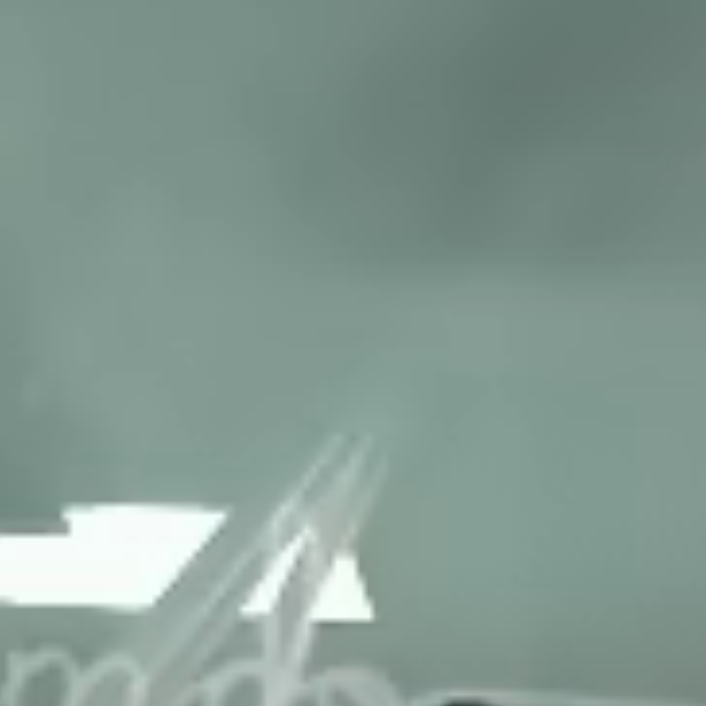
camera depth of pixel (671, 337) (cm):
19.3
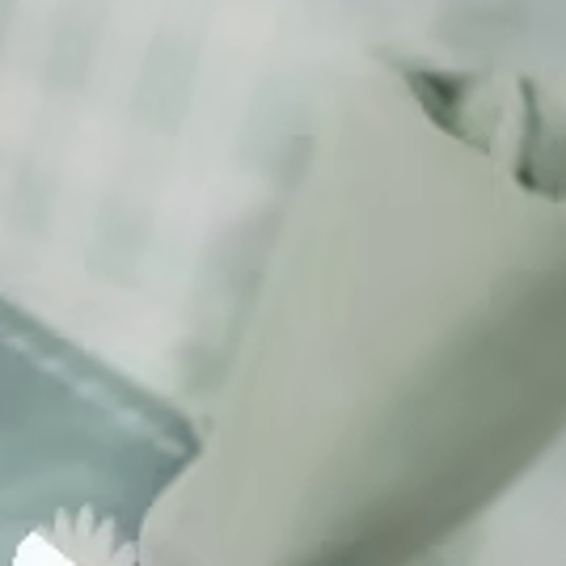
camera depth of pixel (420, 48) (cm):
41.0
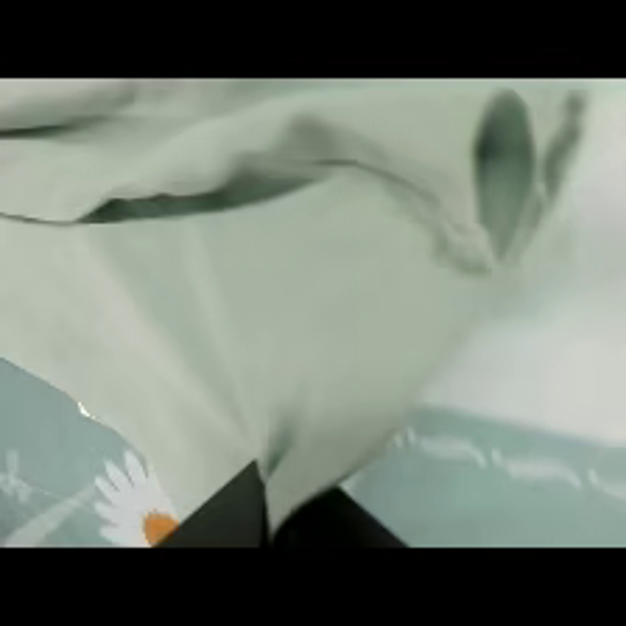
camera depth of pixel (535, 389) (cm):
23.9
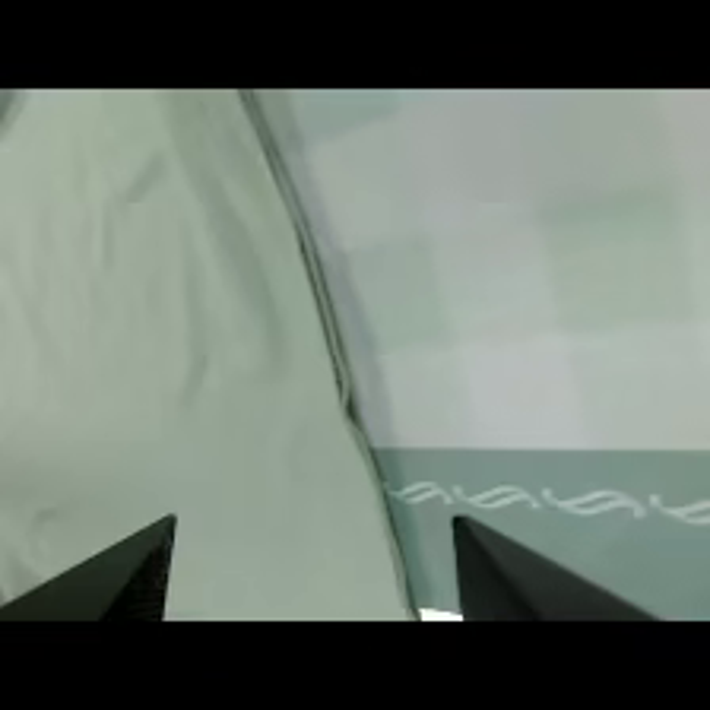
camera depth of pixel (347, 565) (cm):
33.8
